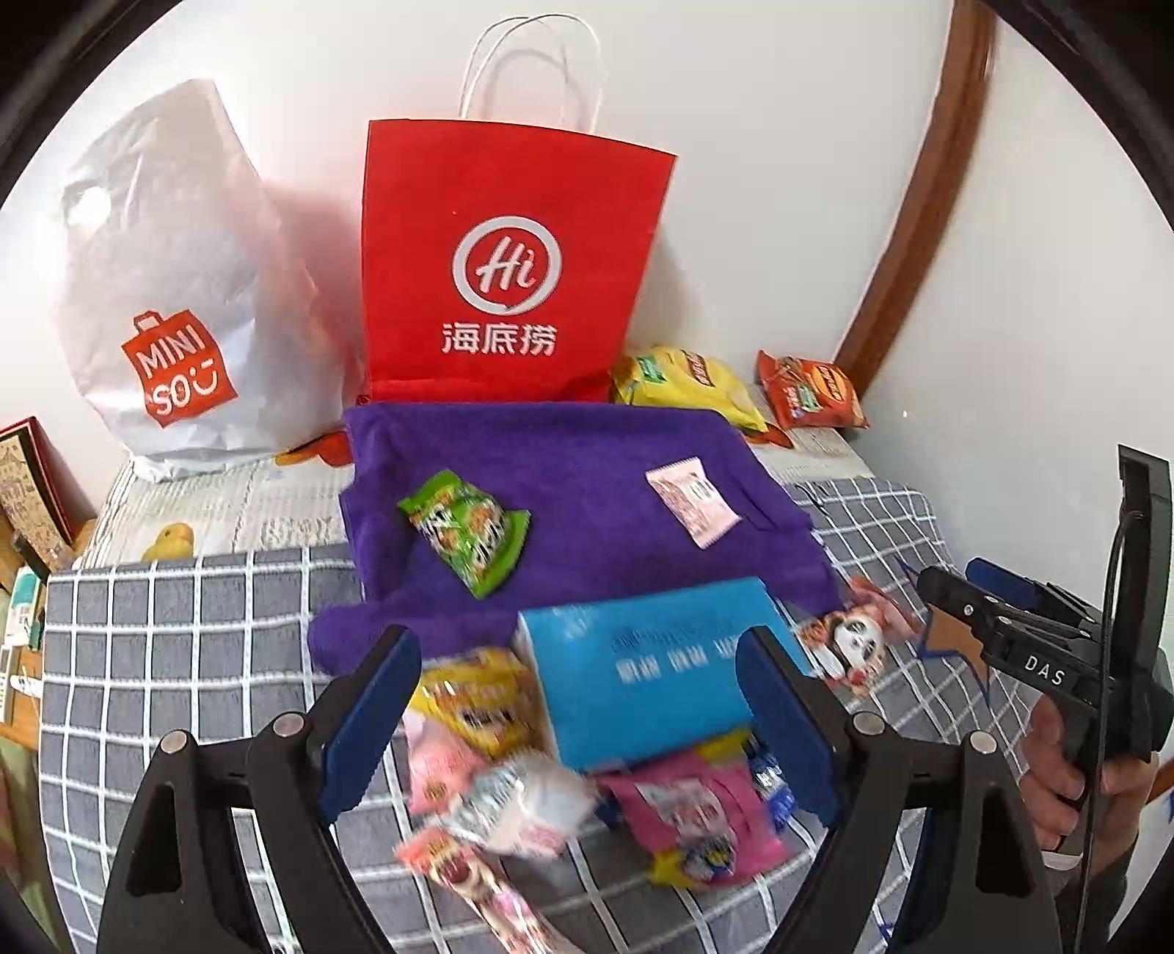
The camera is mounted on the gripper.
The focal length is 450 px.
Operator: Keeping the white Miniso bag near [250, 369] where it is, which way must the yellow packet near [483, 693] be moved to reach it, right or left?
Robot: Left
Operator: If someone dragged the purple towel near [572, 465] to the yellow packet near [483, 693], would that drag bring the object closer to the camera or farther from it?
Robot: Closer
Operator: Which way does the white Miniso bag near [250, 369] need to move relative to the camera to reach the purple towel near [572, 465], farther or closer?
Robot: Farther
Operator: Can you tell me if the white Miniso bag near [250, 369] is right or left of the red Hi paper bag near [507, 240] in this shot?
Robot: Left
